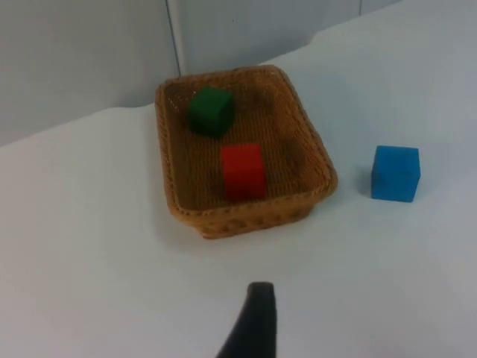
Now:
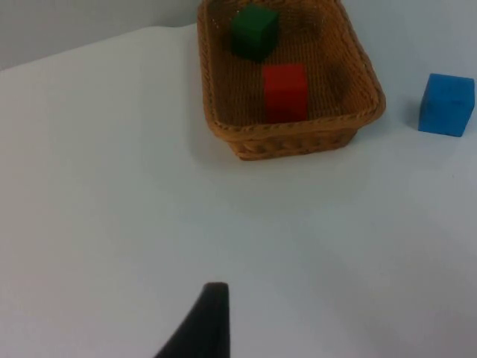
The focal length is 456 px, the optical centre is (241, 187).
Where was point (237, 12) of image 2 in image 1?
[194, 92]
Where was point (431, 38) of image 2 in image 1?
[377, 106]
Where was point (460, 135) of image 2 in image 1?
[410, 200]
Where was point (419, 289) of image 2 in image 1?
out of view
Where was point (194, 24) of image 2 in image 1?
[154, 107]
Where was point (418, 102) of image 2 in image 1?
[369, 171]
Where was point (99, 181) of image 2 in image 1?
[63, 272]
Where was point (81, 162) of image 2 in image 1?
[44, 253]
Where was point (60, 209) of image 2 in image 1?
[24, 305]
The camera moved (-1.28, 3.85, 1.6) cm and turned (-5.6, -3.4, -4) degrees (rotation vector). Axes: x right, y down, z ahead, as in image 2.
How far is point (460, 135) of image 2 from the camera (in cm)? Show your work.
Match in image 1: (410, 200)
Lens distortion: small
Without the rotation = (410, 200) rotated by (5.6, 3.4, 4) degrees = (442, 168)
Parallax in y = 168 - 135 = 33 px
Pixels from centre = 168 - 187 = -19 px
Depth = (focal length * move down - pixels from centre * move ahead) / parallax = (456 * 3.85 - (-19) * 1.6) / 33 = (1755.6 - (-30.4)) / 33 = 1786 / 33 = 54.1 cm
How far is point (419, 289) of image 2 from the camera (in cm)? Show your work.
Match in image 1: out of view, so can't triangulate
Estimated depth ~ 42.2 cm
